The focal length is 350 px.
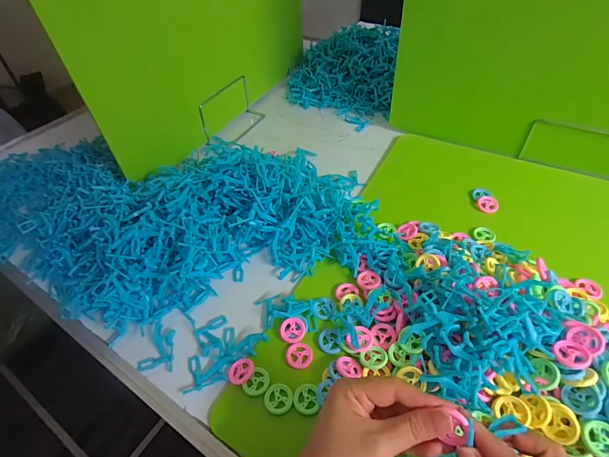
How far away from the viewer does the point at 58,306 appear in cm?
43.8

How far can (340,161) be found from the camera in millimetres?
623

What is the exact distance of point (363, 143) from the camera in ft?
2.154

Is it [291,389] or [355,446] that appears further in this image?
[291,389]

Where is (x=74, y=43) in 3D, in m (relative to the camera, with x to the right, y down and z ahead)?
(-0.294, -0.236, 0.444)

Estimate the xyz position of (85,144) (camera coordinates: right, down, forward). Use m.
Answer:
(-0.395, -0.151, 0.625)

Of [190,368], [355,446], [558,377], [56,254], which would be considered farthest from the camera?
[56,254]

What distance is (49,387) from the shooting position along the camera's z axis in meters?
0.861

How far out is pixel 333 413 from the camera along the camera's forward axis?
0.272m

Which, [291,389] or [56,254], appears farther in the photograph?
[56,254]

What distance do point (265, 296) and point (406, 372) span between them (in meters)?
0.193

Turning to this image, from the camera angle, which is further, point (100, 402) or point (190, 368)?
point (100, 402)

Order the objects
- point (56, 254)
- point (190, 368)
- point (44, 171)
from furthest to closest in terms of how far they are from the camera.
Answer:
1. point (44, 171)
2. point (56, 254)
3. point (190, 368)

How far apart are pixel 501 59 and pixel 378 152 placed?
0.319 metres

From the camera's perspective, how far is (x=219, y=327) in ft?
1.388

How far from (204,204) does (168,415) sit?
0.268 meters

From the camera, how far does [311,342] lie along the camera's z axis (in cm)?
40.4

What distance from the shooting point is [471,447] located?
0.251 m

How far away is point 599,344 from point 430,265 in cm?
17.1

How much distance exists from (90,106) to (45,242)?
19.2 centimetres

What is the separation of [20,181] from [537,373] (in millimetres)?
751

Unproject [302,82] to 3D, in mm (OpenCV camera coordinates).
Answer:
(-3, -322, 770)

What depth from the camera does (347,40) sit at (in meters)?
0.745
